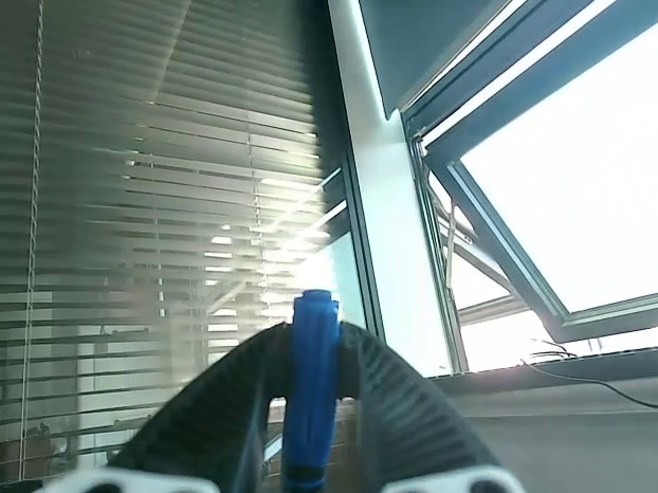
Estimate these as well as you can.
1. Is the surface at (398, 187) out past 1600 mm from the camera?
No
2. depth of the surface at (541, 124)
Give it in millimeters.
836 mm
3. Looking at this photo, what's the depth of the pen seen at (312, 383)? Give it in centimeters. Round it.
12 cm
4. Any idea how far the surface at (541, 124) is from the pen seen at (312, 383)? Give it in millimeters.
848 mm
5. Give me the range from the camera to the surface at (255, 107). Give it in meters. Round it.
0.88 m
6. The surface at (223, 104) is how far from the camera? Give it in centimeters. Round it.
85 cm
